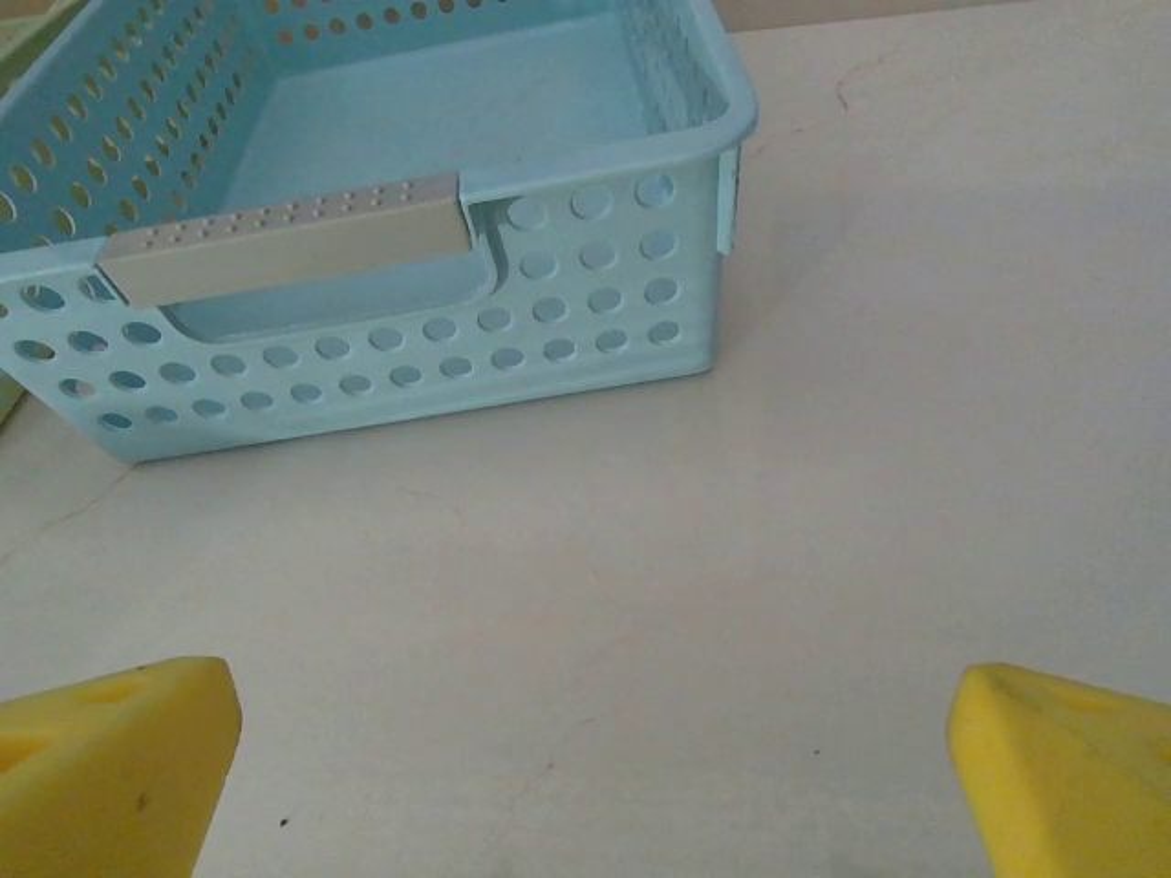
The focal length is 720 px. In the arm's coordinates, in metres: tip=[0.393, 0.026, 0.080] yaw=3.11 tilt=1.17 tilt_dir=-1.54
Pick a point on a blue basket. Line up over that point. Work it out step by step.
Blue basket: pixel (366, 238)
Spot straight below the gripper: (634, 814)
Offset right in the image: about -0.047 m
Offset up in the image: about 0.096 m
Image right, in the arm's axes = (cos(yaw), sin(yaw)) = (cos(3.11), sin(3.11)) = (-1.000, 0.032)
Image up, in the arm's axes = (-sin(yaw), cos(yaw)) = (-0.032, -1.000)
Move = offset right * image right + offset up * image up = -0.047 * (-1.000, 0.032) + 0.096 * (-0.032, -1.000) = (0.044, -0.098) m
Target = tip + move = (0.393, 0.026) + (0.044, -0.098) = (0.437, -0.072) m
Length of the move = sqrt(0.044^2 + (-0.098)^2) = 0.107 m
Lined up before the move (within 0.02 m)? 0.107 >= 0.02, so no
